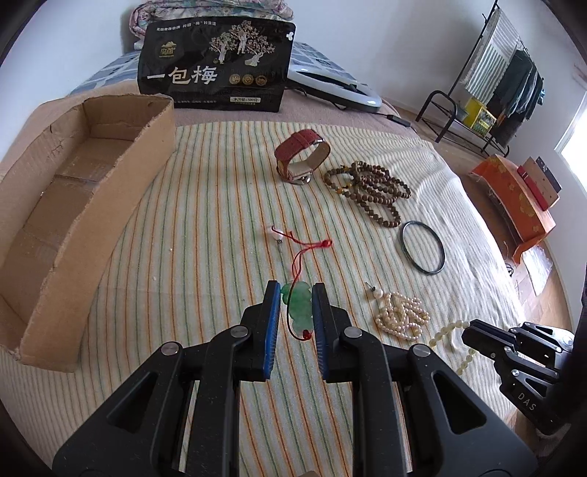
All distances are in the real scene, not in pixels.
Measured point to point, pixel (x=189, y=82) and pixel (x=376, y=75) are 69.5 in apart.
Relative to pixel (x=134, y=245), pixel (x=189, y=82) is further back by 4.2 in.
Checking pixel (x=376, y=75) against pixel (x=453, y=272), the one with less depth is pixel (x=453, y=272).
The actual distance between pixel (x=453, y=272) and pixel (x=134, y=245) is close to 13.0 in.
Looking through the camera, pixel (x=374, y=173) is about 10.9 in away.
